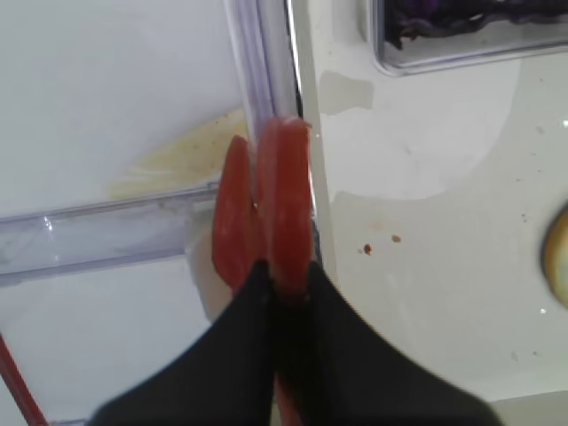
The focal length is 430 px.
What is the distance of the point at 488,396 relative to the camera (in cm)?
27.0

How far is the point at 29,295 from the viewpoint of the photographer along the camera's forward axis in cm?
23.0

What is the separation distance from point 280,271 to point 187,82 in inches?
4.60

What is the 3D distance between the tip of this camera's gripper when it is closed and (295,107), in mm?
98

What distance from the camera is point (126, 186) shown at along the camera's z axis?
0.682ft

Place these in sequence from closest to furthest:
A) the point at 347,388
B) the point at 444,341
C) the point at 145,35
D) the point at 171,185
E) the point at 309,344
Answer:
the point at 347,388, the point at 309,344, the point at 145,35, the point at 171,185, the point at 444,341

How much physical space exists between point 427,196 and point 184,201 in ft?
0.390

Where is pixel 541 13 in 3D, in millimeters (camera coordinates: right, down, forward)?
(93, -65, 158)

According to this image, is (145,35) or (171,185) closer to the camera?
(145,35)

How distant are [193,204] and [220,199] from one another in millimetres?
55

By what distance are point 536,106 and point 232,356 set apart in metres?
0.186

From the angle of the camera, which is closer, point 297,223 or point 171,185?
point 297,223

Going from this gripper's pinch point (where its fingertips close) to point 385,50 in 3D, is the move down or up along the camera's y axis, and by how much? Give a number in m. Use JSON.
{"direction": "up", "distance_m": 0.076}

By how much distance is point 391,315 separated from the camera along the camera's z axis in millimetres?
243

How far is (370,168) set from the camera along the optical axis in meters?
0.207

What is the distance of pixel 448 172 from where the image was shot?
0.209m

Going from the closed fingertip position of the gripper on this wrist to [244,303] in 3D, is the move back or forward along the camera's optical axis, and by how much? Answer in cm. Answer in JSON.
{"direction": "back", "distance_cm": 3.0}

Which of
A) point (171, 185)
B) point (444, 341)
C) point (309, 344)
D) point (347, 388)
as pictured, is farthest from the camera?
point (444, 341)

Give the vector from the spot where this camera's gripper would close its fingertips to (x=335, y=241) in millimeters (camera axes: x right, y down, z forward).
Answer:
(25, -3, 101)

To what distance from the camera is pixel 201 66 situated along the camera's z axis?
18.6cm

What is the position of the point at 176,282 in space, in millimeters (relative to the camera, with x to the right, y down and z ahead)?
(-57, 47, 230)

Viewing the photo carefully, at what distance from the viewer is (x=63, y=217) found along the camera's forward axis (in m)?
0.213

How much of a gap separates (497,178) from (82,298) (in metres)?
0.220

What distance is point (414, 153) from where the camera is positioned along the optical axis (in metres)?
0.204

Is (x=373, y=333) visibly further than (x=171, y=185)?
No

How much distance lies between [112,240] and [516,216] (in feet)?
0.664

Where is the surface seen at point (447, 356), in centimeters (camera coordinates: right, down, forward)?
(9.5, 9.5, 25.6)
